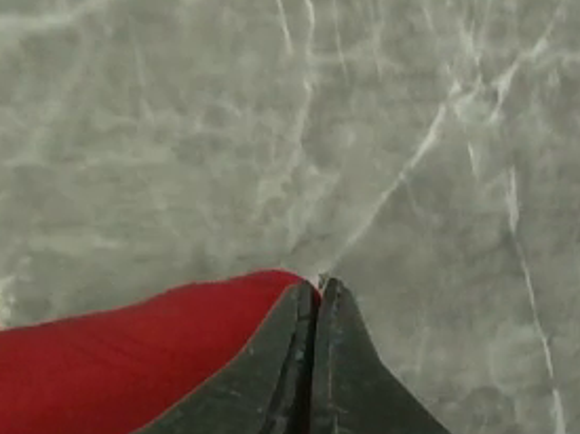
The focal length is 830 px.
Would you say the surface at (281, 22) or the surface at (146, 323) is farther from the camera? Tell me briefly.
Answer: The surface at (281, 22) is deeper.
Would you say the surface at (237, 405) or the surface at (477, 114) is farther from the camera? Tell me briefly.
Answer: The surface at (477, 114) is deeper.
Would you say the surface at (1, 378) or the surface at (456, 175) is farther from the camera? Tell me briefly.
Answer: The surface at (456, 175) is deeper.
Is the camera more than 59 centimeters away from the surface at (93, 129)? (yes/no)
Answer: no
